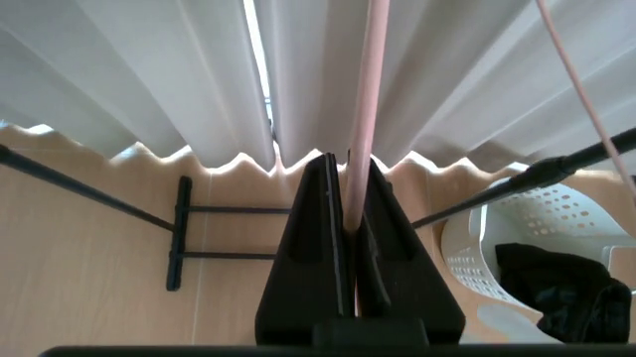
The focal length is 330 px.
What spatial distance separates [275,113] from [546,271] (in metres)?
0.82

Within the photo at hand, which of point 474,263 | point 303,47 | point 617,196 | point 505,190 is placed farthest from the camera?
point 617,196

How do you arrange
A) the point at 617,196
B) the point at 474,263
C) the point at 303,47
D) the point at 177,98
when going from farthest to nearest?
the point at 617,196
the point at 474,263
the point at 177,98
the point at 303,47

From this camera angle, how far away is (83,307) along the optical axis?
1.04 metres

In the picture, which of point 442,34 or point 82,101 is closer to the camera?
point 442,34

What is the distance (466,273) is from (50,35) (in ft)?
3.85

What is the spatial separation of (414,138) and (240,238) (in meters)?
0.67

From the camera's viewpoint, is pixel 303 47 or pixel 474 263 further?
pixel 474 263

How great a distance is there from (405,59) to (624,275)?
4.161ft

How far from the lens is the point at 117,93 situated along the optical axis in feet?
2.53

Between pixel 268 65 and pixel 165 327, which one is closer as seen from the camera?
pixel 268 65

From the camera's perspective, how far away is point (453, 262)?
1.07 meters

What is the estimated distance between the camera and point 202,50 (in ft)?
1.97

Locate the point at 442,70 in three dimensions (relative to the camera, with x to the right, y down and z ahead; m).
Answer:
(0.250, -0.214, 0.632)

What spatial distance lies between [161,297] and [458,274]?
3.242 feet

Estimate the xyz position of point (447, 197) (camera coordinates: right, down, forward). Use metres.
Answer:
(0.501, 0.071, 1.218)

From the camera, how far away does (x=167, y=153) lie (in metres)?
1.18

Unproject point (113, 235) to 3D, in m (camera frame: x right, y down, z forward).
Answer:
(-0.707, 0.198, 1.122)

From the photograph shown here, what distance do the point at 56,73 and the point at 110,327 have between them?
78.2cm

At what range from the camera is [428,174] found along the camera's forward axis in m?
1.25

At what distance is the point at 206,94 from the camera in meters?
0.75

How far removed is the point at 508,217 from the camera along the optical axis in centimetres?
114.6

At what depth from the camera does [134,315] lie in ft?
3.42
